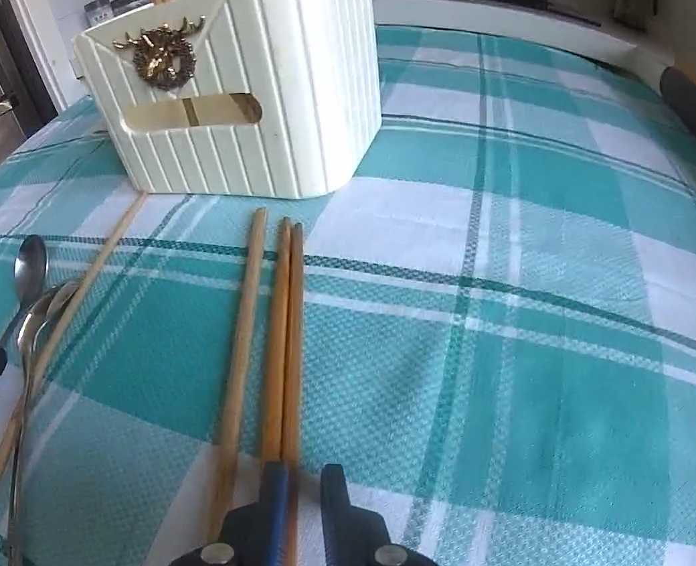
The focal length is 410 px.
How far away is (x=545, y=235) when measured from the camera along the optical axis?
7.84 inches

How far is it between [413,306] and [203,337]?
8.9 centimetres

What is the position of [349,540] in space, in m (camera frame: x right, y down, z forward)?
(0.001, 0.052, 0.073)

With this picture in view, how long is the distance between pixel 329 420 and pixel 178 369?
2.65 inches

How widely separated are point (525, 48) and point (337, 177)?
455mm

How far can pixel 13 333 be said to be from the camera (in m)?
0.179

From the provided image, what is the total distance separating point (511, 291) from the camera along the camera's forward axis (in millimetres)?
172

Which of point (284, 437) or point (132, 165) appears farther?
point (132, 165)

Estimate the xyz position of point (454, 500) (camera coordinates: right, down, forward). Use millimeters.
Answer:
(36, 66, 114)

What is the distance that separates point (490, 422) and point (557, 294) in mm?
75

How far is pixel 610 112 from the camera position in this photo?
33.6cm

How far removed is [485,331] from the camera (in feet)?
0.522

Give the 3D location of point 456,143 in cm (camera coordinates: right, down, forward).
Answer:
(7.6, -9.9, 26.8)

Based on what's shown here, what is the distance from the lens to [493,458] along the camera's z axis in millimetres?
123

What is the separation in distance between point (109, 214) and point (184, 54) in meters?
0.132

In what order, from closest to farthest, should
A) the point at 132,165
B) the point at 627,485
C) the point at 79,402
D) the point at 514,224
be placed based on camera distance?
1. the point at 627,485
2. the point at 79,402
3. the point at 514,224
4. the point at 132,165

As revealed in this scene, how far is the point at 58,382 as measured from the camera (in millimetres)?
153

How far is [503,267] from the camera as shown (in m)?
0.183

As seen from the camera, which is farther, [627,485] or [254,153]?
[254,153]

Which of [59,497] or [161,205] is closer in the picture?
[59,497]

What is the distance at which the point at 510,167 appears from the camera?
9.65 inches

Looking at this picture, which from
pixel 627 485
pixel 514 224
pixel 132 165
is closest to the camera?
pixel 627 485

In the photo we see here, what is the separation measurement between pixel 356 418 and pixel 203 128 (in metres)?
0.168
